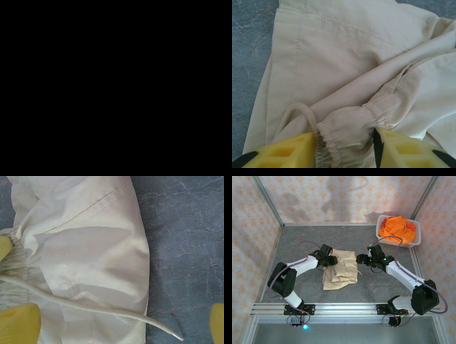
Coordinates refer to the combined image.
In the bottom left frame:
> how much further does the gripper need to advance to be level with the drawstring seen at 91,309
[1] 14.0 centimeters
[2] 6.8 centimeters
[2] 6.8 centimeters
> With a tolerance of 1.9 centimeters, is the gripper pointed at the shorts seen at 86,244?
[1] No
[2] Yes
[1] No
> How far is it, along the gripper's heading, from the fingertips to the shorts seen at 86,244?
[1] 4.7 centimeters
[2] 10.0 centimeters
[2] 10.0 centimeters
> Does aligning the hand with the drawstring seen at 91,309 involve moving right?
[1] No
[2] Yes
[1] No
